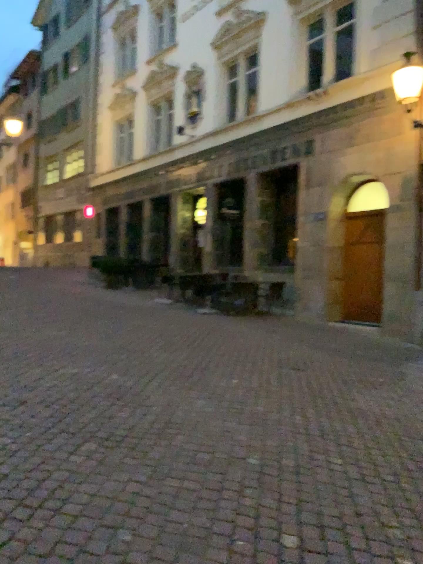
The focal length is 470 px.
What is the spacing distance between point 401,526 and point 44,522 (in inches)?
72.1

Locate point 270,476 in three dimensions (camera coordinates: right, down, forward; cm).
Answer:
(37, 124, 293)

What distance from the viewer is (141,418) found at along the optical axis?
3646mm

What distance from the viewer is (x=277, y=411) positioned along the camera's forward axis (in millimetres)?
4148

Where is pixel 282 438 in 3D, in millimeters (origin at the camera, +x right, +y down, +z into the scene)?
(536, 1222, 3553)

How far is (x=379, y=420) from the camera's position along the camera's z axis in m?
4.16

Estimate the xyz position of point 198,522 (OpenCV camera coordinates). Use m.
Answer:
(-0.06, 1.23, 2.36)

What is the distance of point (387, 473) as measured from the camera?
10.3ft

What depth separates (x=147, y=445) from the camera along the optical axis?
125 inches

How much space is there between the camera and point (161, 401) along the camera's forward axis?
13.5 ft

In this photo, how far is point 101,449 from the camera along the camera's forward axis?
9.96ft

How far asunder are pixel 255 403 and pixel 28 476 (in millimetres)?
2217

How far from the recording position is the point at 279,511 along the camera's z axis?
2.55 m

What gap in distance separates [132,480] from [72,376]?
205 cm

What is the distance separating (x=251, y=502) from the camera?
260 cm
